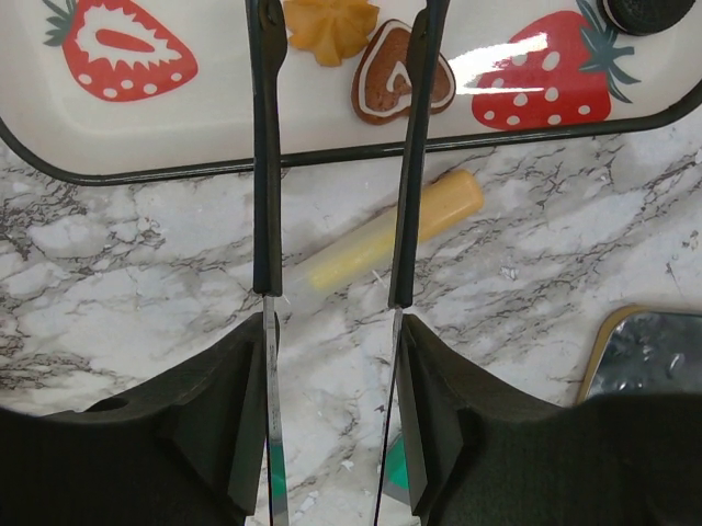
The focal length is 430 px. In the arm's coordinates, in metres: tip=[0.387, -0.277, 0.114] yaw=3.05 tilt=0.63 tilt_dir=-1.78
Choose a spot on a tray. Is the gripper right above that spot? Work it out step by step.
Tray: at (183, 126)
Spot straight below the gripper: (329, 266)
Offset right in the image ≈ -0.070 m
Offset up in the image ≈ 0.071 m
Image right, in the arm's axes = (cos(yaw), sin(yaw)) = (cos(3.05), sin(3.05)) = (-0.996, 0.091)
Image up, in the arm's axes = (-sin(yaw), cos(yaw)) = (-0.091, -0.996)
Move = offset right × image right + offset up × image up = -0.070 × (-0.996, 0.091) + 0.071 × (-0.091, -0.996) = (0.063, -0.077) m
Goal = tip + move = (0.387, -0.277) + (0.063, -0.077) = (0.450, -0.354) m
Distance to move = √(0.063² + (-0.077)²) = 0.099 m
Lined up (within 0.02 m)? 0.099 ≥ 0.02, so no
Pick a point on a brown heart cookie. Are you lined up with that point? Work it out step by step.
Brown heart cookie: at (381, 95)
Spot straight below the gripper: (329, 266)
Offset right in the image ≈ 0.026 m
Offset up in the image ≈ 0.085 m
Image right, in the arm's axes = (cos(yaw), sin(yaw)) = (cos(3.05), sin(3.05)) = (-0.996, 0.091)
Image up, in the arm's axes = (-sin(yaw), cos(yaw)) = (-0.091, -0.996)
Move = offset right × image right + offset up × image up = 0.026 × (-0.996, 0.091) + 0.085 × (-0.091, -0.996) = (-0.034, -0.082) m
Goal = tip + move = (0.387, -0.277) + (-0.034, -0.082) = (0.353, -0.359) m
Distance to move = √((-0.034)² + (-0.082)²) = 0.089 m
Lined up (within 0.02 m)? 0.089 ≥ 0.02, so no
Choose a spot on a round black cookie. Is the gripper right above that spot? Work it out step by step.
Round black cookie: at (637, 16)
Spot straight below the gripper: (329, 266)
Offset right in the image ≈ 0.148 m
Offset up in the image ≈ 0.120 m
Image right, in the arm's axes = (cos(yaw), sin(yaw)) = (cos(3.05), sin(3.05)) = (-0.996, 0.091)
Image up, in the arm's axes = (-sin(yaw), cos(yaw)) = (-0.091, -0.996)
Move = offset right × image right + offset up × image up = 0.148 × (-0.996, 0.091) + 0.120 × (-0.091, -0.996) = (-0.158, -0.106) m
Goal = tip + move = (0.387, -0.277) + (-0.158, -0.106) = (0.229, -0.383) m
Distance to move = √((-0.158)² + (-0.106)²) = 0.190 m
Lined up (within 0.02 m)? 0.190 ≥ 0.02, so no
